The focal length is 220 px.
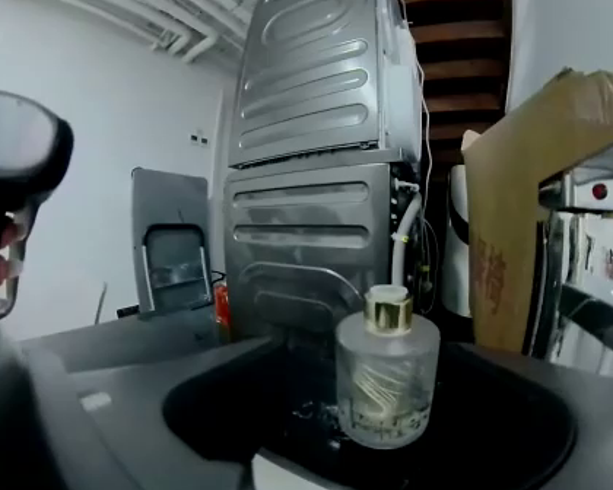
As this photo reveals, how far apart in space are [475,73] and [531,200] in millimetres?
1680

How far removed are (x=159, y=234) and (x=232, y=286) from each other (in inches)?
50.37

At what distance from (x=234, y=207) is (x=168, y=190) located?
134.7 centimetres

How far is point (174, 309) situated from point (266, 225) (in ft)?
5.032

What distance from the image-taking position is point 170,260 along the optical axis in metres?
1.655

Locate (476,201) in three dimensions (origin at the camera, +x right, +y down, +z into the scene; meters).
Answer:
(0.324, -0.084, 0.338)

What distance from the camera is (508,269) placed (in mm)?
193

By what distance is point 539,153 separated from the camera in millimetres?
123

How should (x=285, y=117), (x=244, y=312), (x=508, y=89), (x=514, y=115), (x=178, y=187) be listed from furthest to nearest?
(x=178, y=187) → (x=508, y=89) → (x=244, y=312) → (x=285, y=117) → (x=514, y=115)

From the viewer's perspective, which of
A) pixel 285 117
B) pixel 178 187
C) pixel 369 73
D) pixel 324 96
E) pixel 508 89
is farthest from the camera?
pixel 178 187

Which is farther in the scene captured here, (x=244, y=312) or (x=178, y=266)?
(x=178, y=266)

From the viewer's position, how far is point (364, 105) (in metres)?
0.410

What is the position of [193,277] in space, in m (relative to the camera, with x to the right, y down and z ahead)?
(-0.951, 0.273, 1.821)

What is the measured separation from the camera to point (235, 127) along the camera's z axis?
620 millimetres

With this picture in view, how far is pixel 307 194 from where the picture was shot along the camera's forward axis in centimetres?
50.0

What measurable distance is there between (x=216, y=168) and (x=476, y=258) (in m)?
2.331

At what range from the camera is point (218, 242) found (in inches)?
88.51

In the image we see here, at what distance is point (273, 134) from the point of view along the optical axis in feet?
1.777

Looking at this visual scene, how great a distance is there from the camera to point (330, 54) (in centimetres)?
43.9

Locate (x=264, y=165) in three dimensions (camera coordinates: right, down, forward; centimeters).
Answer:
(-11.4, -20.7, 57.1)

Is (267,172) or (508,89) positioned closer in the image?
(267,172)

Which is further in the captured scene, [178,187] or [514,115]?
[178,187]

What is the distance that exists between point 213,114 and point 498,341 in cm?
261.8
